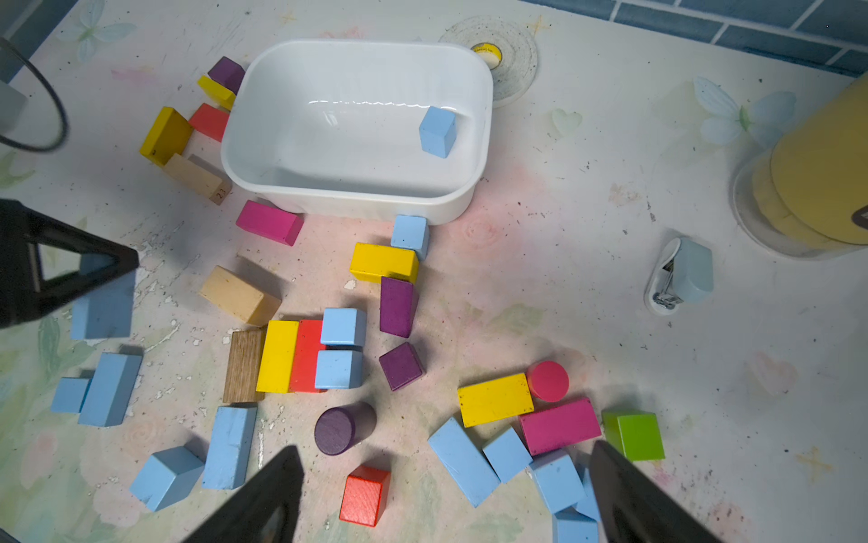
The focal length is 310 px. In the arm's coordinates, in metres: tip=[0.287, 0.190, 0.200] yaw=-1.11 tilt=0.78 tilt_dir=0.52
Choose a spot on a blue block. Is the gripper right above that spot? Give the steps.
Blue block: pixel (456, 451)
Where the gripper would land: (453, 413)
Error right in the picture ≈ 0.003 m
Error up in the picture ≈ -0.026 m
Picture right, in the arm's axes = (cos(yaw), sin(yaw)) = (cos(-1.11), sin(-1.11)) = (0.445, -0.896)
Picture up, in the arm's axes = (-sin(yaw), cos(yaw)) = (0.896, 0.445)
Move = error right × picture right + error up × picture up = 0.003 × (0.445, -0.896) + (-0.026) × (0.896, 0.445) = (-0.022, -0.014) m
Goal = tip + move = (0.287, 0.190) + (-0.022, -0.014) = (0.265, 0.176) m
Length of the move = √((-0.022)² + (-0.014)²) = 0.026 m
Lined up (within 0.02 m)? 0.026 ≥ 0.02, so no
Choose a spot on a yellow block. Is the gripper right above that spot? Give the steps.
Yellow block: pixel (492, 400)
Where the gripper would land: (453, 413)
Error right in the picture ≈ 0.034 m
Error up in the picture ≈ 0.011 m
Picture right, in the arm's axes = (cos(yaw), sin(yaw)) = (cos(-1.11), sin(-1.11)) = (0.445, -0.896)
Picture up, in the arm's axes = (-sin(yaw), cos(yaw)) = (0.896, 0.445)
Move = error right × picture right + error up × picture up = 0.034 × (0.445, -0.896) + 0.011 × (0.896, 0.445) = (0.025, -0.026) m
Goal = tip + move = (0.287, 0.190) + (0.025, -0.026) = (0.312, 0.164) m
Length of the move = √(0.025² + (-0.026)²) = 0.036 m
Lined up (within 0.02 m)? 0.036 ≥ 0.02, so no
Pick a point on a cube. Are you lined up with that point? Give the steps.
Cube: pixel (438, 123)
Where the gripper would land: (453, 413)
Error right in the picture ≈ -0.011 m
Error up in the picture ≈ 0.261 m
Picture right, in the arm's axes = (cos(yaw), sin(yaw)) = (cos(-1.11), sin(-1.11)) = (0.445, -0.896)
Picture up, in the arm's axes = (-sin(yaw), cos(yaw)) = (0.896, 0.445)
Move = error right × picture right + error up × picture up = -0.011 × (0.445, -0.896) + 0.261 × (0.896, 0.445) = (0.229, 0.126) m
Goal = tip + move = (0.287, 0.190) + (0.229, 0.126) = (0.516, 0.316) m
Length of the move = √(0.229² + 0.126²) = 0.261 m
Lined up (within 0.02 m)? 0.261 ≥ 0.02, so no
